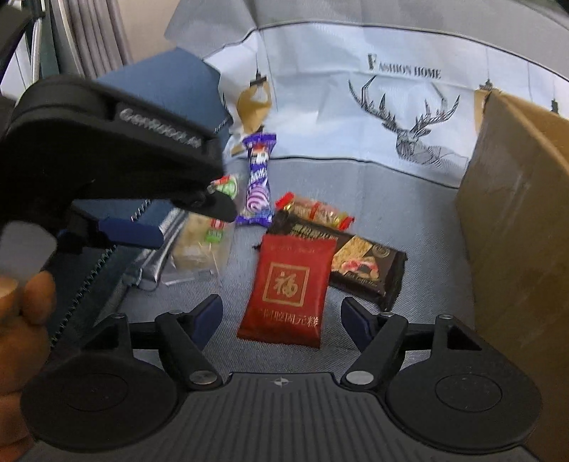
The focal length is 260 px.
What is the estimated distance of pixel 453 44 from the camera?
0.274 metres

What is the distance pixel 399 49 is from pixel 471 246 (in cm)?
33.3

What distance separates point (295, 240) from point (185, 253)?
0.281 ft

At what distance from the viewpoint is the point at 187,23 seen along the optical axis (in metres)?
0.325

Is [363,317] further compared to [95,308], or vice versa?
[95,308]

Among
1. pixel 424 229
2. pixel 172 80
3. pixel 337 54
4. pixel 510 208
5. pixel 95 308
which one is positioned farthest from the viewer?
pixel 337 54

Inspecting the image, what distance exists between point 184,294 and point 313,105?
349 millimetres

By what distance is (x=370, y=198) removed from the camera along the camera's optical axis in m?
0.248

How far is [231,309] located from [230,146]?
0.283 meters

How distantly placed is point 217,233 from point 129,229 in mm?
70

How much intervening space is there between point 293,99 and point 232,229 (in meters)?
0.286

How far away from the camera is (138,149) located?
0.232 feet

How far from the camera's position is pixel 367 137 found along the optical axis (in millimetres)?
347

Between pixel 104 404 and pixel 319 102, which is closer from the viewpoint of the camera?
pixel 104 404

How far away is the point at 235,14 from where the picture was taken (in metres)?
0.300

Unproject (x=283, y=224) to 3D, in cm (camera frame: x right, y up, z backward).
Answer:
(0.1, 1.2, -22.2)

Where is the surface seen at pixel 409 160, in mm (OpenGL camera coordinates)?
(155, 96, -289)

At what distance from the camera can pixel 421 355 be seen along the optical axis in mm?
132

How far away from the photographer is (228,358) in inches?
6.37

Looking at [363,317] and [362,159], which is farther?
[362,159]

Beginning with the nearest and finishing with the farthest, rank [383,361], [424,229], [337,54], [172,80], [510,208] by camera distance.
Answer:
[383,361] < [510,208] < [424,229] < [172,80] < [337,54]

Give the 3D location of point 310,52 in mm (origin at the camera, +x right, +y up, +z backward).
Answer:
(45, 293, -343)

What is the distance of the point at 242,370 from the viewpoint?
154mm
